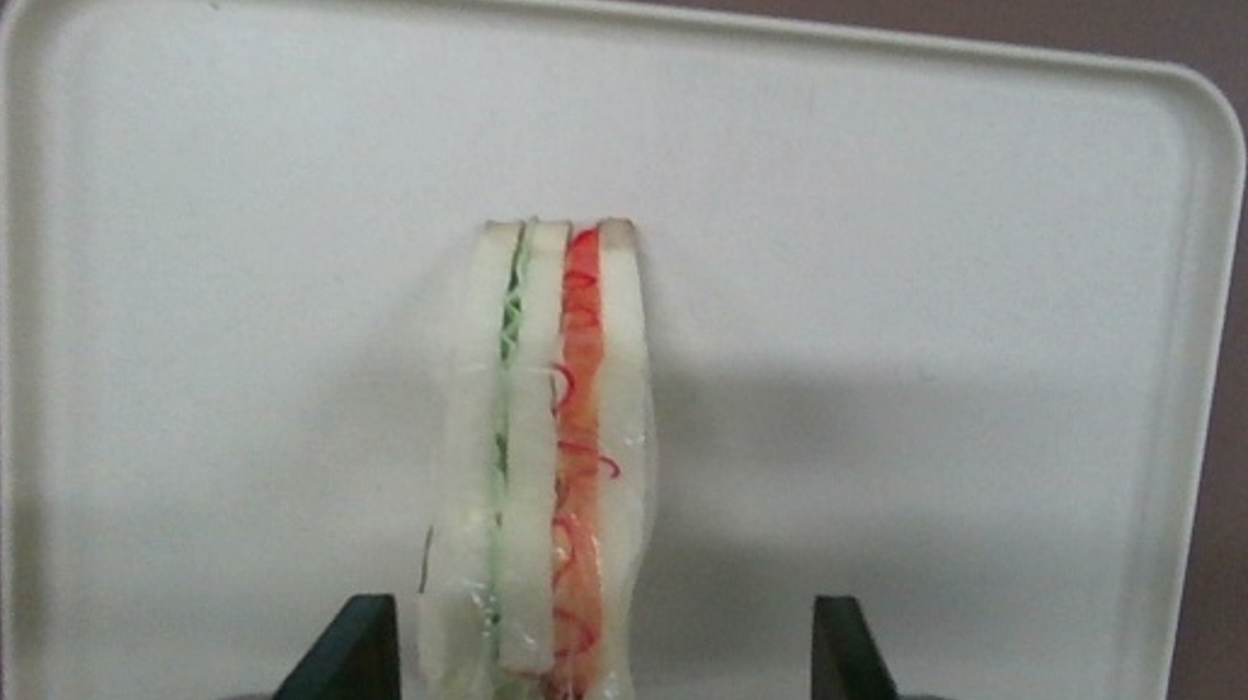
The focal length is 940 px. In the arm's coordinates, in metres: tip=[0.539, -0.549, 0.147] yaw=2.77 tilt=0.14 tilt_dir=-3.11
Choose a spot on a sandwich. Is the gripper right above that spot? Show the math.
Sandwich: pixel (544, 502)
Going straight down, the gripper lands at: (596, 534)
Gap right in the picture ≈ -0.011 m
Gap up in the picture ≈ 0.007 m
Picture right, in the arm's axes = (cos(yaw), sin(yaw)) = (cos(2.77), sin(2.77)) = (-0.932, 0.363)
Picture up, in the arm's axes = (-sin(yaw), cos(yaw)) = (-0.363, -0.932)
Move = gap right × picture right + gap up × picture up = -0.011 × (-0.932, 0.363) + 0.007 × (-0.363, -0.932) = (0.008, -0.011) m
New position = tip + move = (0.539, -0.549) + (0.008, -0.011) = (0.547, -0.560) m
Distance to move = √(0.008² + (-0.011)²) = 0.014 m
Lined up (within 0.02 m)? 0.014 < 0.02, so yes
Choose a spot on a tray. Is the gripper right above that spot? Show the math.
Tray: pixel (943, 386)
Going straight down, the gripper lands at: (596, 534)
Gap right in the picture ≈ 0.121 m
Gap up in the picture ≈ 0.014 m
Picture right, in the arm's axes = (cos(yaw), sin(yaw)) = (cos(2.77), sin(2.77)) = (-0.932, 0.363)
Picture up, in the arm's axes = (-sin(yaw), cos(yaw)) = (-0.363, -0.932)
Move = gap right × picture right + gap up × picture up = 0.121 × (-0.932, 0.363) + 0.014 × (-0.363, -0.932) = (-0.118, 0.031) m
New position = tip + move = (0.539, -0.549) + (-0.118, 0.031) = (0.421, -0.518) m
Distance to move = √((-0.118)² + 0.031²) = 0.122 m
Lined up (within 0.02 m)? 0.122 ≥ 0.02, so no
